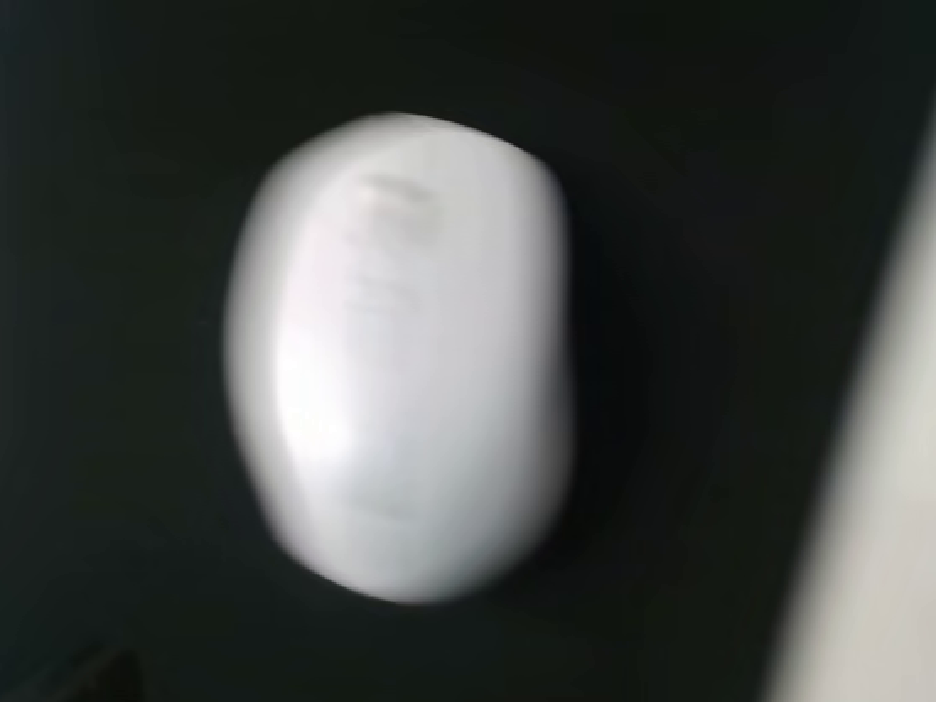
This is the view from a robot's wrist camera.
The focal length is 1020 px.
Measured at the fingertips, my distance to the mouse is 109 millimetres.
